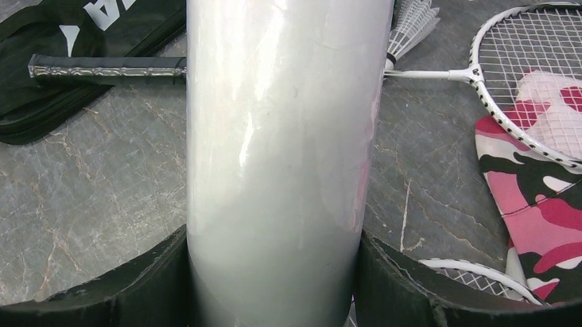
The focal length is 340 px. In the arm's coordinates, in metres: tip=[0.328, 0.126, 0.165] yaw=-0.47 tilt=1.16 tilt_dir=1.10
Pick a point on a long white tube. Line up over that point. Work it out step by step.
Long white tube: at (287, 54)
Where the gripper would land: (273, 229)
Offset right in the picture ≈ 0.003 m
Offset up in the picture ≈ 0.032 m
Picture right, in the arm's axes = (cos(yaw), sin(yaw)) = (cos(-0.47), sin(-0.47)) = (0.892, -0.453)
Picture up, in the arm's axes = (-sin(yaw), cos(yaw)) = (0.453, 0.892)
Move = offset right × picture right + offset up × picture up = 0.003 × (0.892, -0.453) + 0.032 × (0.453, 0.892) = (0.017, 0.027) m
Target = tip + move = (0.328, 0.126) + (0.017, 0.027) = (0.345, 0.153) m
Length of the move = √(0.017² + 0.027²) = 0.032 m
Lined up to begin with (within 0.02 m)? 0.032 ≥ 0.02, so no
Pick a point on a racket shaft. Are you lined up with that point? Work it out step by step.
Racket shaft: at (106, 71)
Where the gripper would land: (273, 229)
Offset right in the picture ≈ -0.158 m
Offset up in the picture ≈ 0.171 m
Picture right, in the arm's axes = (cos(yaw), sin(yaw)) = (cos(-0.47), sin(-0.47)) = (0.892, -0.453)
Picture up, in the arm's axes = (-sin(yaw), cos(yaw)) = (0.453, 0.892)
Move = offset right × picture right + offset up × picture up = -0.158 × (0.892, -0.453) + 0.171 × (0.453, 0.892) = (-0.063, 0.224) m
Target = tip + move = (0.328, 0.126) + (-0.063, 0.224) = (0.265, 0.350) m
Length of the move = √((-0.063)² + 0.224²) = 0.233 m
Lined up (within 0.02 m)? 0.233 ≥ 0.02, so no
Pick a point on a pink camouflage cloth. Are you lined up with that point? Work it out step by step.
Pink camouflage cloth: at (553, 200)
Where the gripper would land: (273, 229)
Offset right in the picture ≈ 0.226 m
Offset up in the picture ≈ 0.043 m
Picture right, in the arm's axes = (cos(yaw), sin(yaw)) = (cos(-0.47), sin(-0.47)) = (0.892, -0.453)
Picture up, in the arm's axes = (-sin(yaw), cos(yaw)) = (0.453, 0.892)
Move = offset right × picture right + offset up × picture up = 0.226 × (0.892, -0.453) + 0.043 × (0.453, 0.892) = (0.221, -0.064) m
Target = tip + move = (0.328, 0.126) + (0.221, -0.064) = (0.549, 0.062) m
Length of the move = √(0.221² + (-0.064)²) = 0.230 m
Lined up (within 0.02 m)? 0.230 ≥ 0.02, so no
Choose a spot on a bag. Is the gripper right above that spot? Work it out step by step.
Bag: at (17, 110)
Where the gripper would land: (273, 229)
Offset right in the picture ≈ -0.239 m
Offset up in the picture ≈ 0.134 m
Picture right, in the arm's axes = (cos(yaw), sin(yaw)) = (cos(-0.47), sin(-0.47)) = (0.892, -0.453)
Picture up, in the arm's axes = (-sin(yaw), cos(yaw)) = (0.453, 0.892)
Move = offset right × picture right + offset up × picture up = -0.239 × (0.892, -0.453) + 0.134 × (0.453, 0.892) = (-0.152, 0.228) m
Target = tip + move = (0.328, 0.126) + (-0.152, 0.228) = (0.176, 0.354) m
Length of the move = √((-0.152)² + 0.228²) = 0.274 m
Lined up (within 0.02 m)? 0.274 ≥ 0.02, so no
